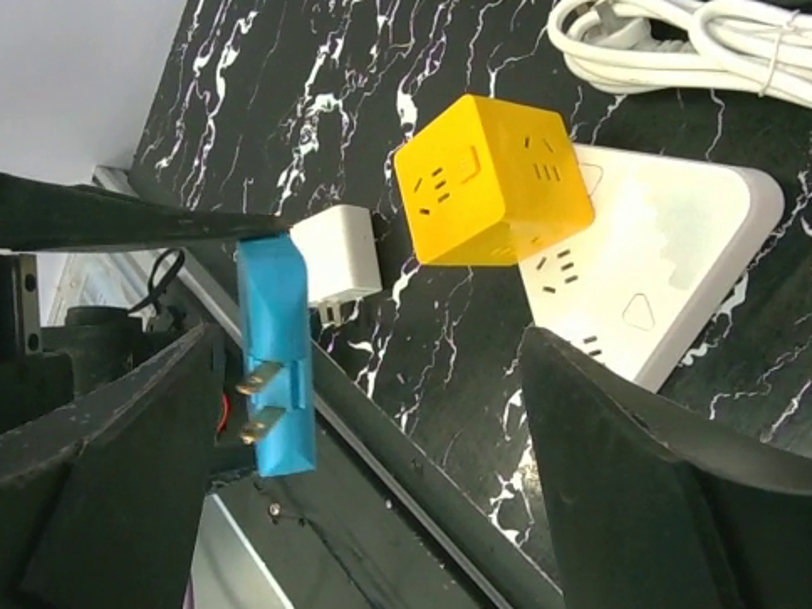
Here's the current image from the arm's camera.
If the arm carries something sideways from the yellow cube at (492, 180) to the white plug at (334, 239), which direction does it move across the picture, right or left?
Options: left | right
left
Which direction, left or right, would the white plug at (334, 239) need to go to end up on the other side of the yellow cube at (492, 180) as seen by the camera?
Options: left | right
right
